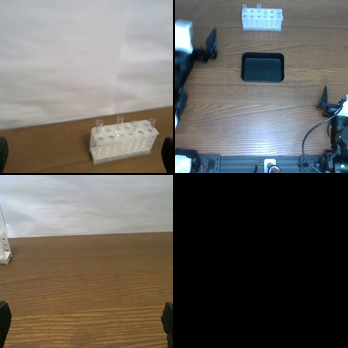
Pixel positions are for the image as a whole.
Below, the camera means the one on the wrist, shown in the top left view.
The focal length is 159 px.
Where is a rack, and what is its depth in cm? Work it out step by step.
Position in the image: (123, 142)
Endpoints: (89, 143), (156, 129)
Size in pixels = sqrt((156 - 89)^2 + (143 - 129)^2) = 68 px
Physical size: about 19.1 cm
Distance from the camera = focal length * physical size / size in pixels = 159 * 19.1 / 68 = 44.7 cm
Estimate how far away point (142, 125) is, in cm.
45.0
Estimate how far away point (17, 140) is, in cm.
49.6
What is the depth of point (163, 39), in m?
0.498
